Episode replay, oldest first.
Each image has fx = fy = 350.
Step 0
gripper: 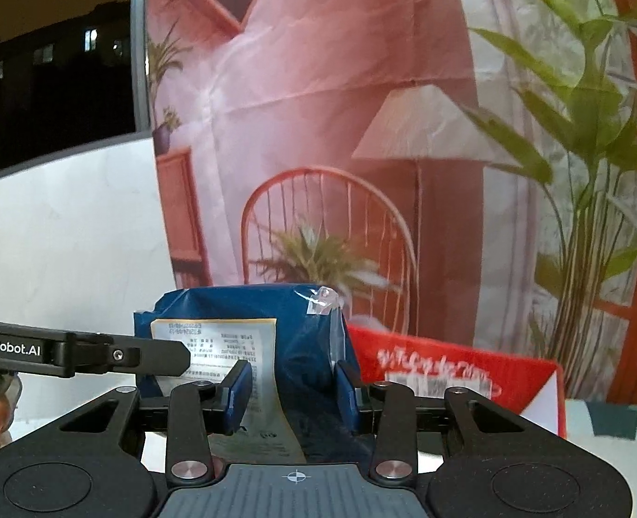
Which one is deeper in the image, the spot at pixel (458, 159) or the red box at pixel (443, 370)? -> The spot at pixel (458, 159) sits farther back.
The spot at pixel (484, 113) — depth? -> It's 19.0 inches away.
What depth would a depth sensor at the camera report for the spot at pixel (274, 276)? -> Estimated at 32.0 inches.
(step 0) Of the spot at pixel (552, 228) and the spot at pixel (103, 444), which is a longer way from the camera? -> The spot at pixel (552, 228), it's more distant.
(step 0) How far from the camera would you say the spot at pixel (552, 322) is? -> I'd say 19.6 inches.
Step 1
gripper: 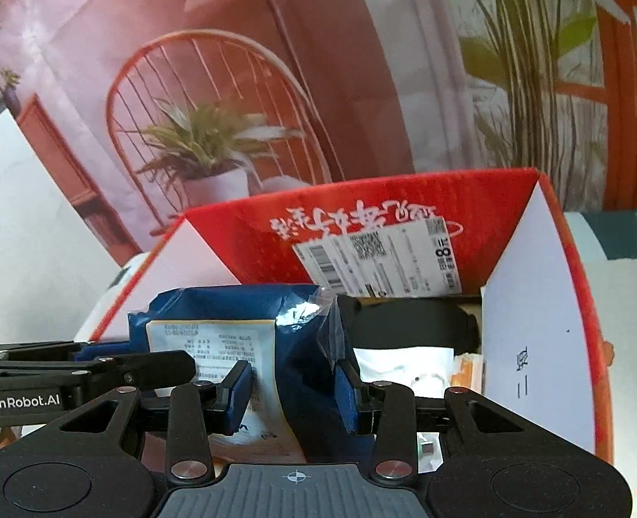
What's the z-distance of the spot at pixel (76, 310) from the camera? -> It's about 41.2 inches away.
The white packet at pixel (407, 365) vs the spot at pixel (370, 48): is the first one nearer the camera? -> Yes.
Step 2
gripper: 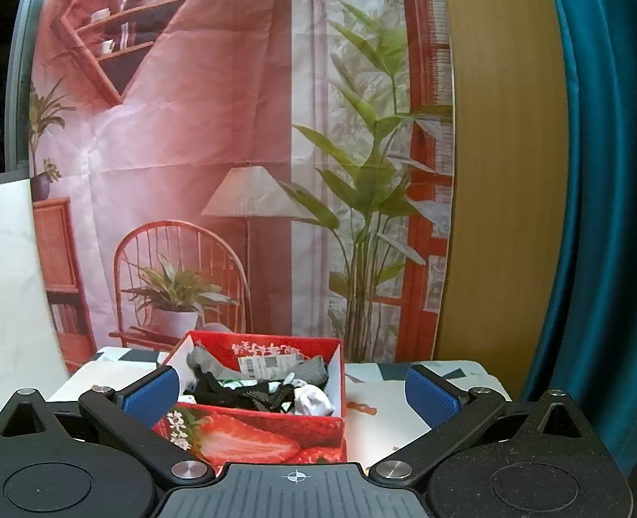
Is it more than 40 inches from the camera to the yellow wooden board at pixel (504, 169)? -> No.
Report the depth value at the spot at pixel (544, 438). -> The depth is 2.3 inches.
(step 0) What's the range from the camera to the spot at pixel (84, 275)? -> I'd estimate 42.6 inches.
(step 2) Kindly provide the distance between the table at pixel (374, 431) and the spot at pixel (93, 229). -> It comes to 37.7 inches.
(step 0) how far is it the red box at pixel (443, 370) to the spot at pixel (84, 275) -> Just about 49.0 inches.
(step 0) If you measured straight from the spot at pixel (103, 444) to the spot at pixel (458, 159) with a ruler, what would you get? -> My estimate is 23.2 inches.
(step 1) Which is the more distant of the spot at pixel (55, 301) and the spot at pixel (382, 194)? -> The spot at pixel (55, 301) is the more distant one.
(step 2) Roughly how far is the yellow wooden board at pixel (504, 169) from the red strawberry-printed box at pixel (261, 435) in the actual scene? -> That's roughly 31.4 inches.
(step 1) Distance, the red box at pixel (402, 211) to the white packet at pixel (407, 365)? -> 4.4 inches or so.
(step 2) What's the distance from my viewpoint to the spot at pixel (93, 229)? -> The camera is 35.8 inches from the spot at pixel (93, 229).
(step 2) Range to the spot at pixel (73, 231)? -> Close to 35.9 inches.
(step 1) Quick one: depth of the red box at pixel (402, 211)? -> Depth: 9.9 inches.
